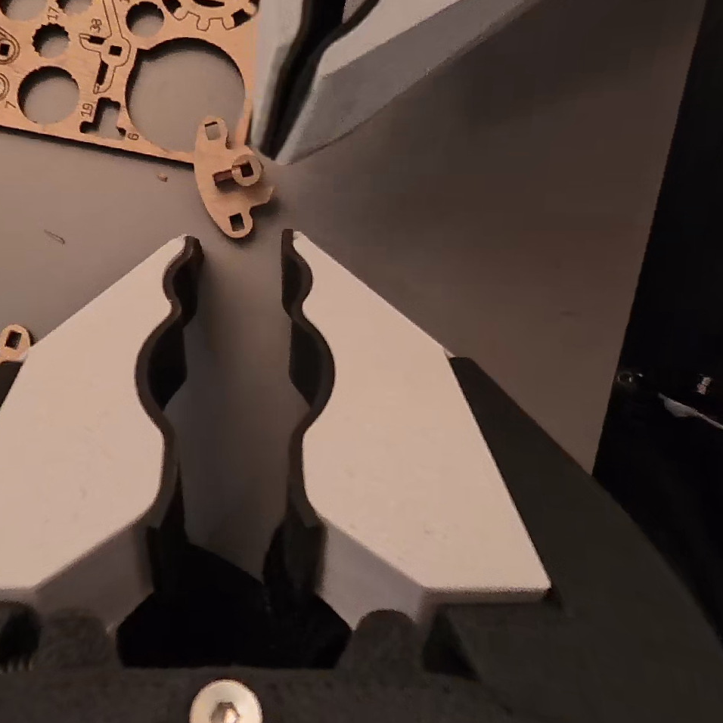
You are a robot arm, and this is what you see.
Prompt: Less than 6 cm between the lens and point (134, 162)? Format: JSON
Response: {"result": false}

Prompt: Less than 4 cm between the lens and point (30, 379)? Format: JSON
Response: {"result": false}

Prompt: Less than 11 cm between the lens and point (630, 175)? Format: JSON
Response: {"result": false}

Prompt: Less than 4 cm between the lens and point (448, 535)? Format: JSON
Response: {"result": false}

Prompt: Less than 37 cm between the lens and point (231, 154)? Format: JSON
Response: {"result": true}

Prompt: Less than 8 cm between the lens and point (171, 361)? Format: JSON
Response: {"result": false}

